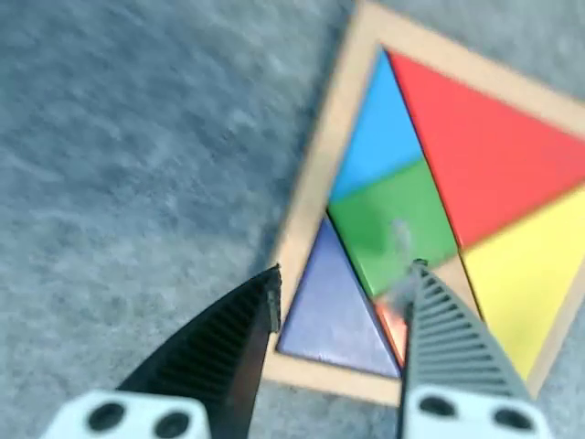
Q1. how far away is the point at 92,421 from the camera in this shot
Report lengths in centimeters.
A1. 7.2cm

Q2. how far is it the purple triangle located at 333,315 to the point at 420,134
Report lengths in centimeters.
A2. 6.9cm

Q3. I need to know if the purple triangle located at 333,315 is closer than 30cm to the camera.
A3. Yes

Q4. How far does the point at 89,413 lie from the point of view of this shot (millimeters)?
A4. 71mm

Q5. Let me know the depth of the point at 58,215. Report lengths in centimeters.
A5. 12.3cm

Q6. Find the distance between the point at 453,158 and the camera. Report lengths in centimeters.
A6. 14.0cm

